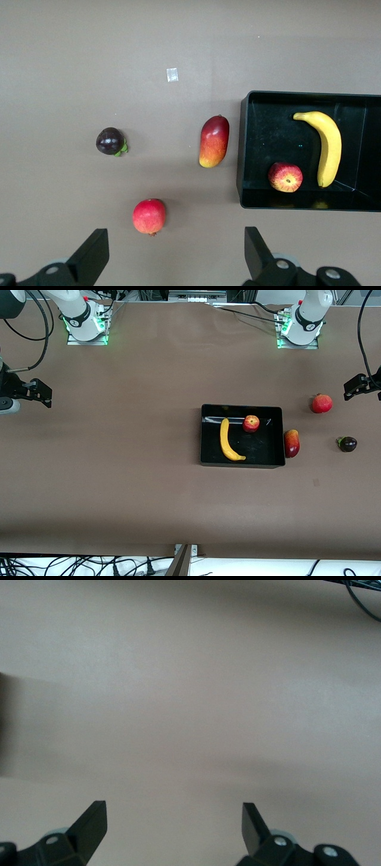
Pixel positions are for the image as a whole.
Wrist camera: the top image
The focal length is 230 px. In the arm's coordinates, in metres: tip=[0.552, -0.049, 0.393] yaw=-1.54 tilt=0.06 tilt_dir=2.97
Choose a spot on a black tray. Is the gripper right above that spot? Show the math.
Black tray: pixel (250, 149)
Where the gripper would land: (190, 146)
Offset right in the picture ≈ 0.146 m
Offset up in the picture ≈ -0.010 m
Picture right, in the arm's axes = (cos(yaw), sin(yaw)) = (cos(-1.54), sin(-1.54)) = (0.031, -1.000)
Picture up, in the arm's axes = (-sin(yaw), cos(yaw)) = (1.000, 0.031)
Move = offset right · picture right + offset up · picture up = 0.146 · (0.031, -1.000) + (-0.010) · (1.000, 0.031) = (-0.005, -0.146) m
Goal = tip + move = (0.552, -0.049) + (-0.005, -0.146) = (0.547, -0.195) m
Distance to move = √((-0.005)² + (-0.146)²) = 0.146 m
Lined up (within 0.02 m)? 0.146 ≥ 0.02, so no
